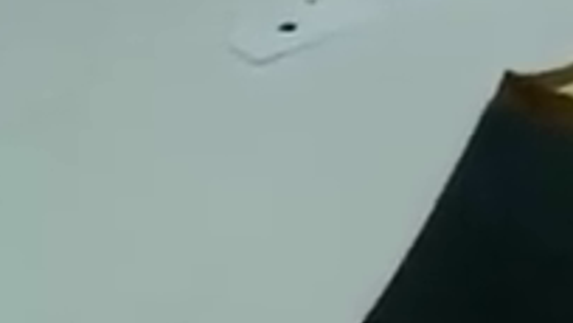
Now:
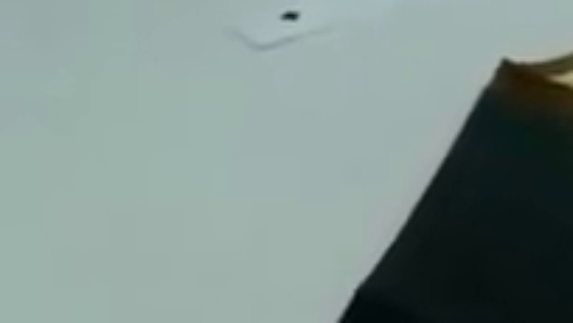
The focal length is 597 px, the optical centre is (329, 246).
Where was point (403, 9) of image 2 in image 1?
[401, 18]
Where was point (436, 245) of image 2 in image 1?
[443, 269]
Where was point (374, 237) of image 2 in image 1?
[380, 260]
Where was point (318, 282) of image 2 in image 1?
[323, 309]
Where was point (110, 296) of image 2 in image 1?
out of view
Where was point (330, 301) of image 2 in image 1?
out of view
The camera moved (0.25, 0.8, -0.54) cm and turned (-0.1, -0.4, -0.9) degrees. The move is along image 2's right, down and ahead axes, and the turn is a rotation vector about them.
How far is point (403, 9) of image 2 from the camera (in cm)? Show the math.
In image 1: (401, 18)
Lens distortion: too large to triangulate
Estimated depth ≈ 31.6 cm
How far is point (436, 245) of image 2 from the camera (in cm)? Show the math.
In image 1: (443, 269)
Lens distortion: small
With the camera's turn undone = (443, 269) rotated by (0.1, 0.4, 0.9) degrees = (447, 270)
Parallax in y = 270 - 245 = 25 px
Pixels from centre = 270 - 246 = 24 px
Depth = (focal length · move down - pixels from centre · move ahead) / parallax = (597 · 0.8 - 24 · (-0.54)) / 25 = (477.6 - (-12.96)) / 25 = 490.56 / 25 = 19.6 cm
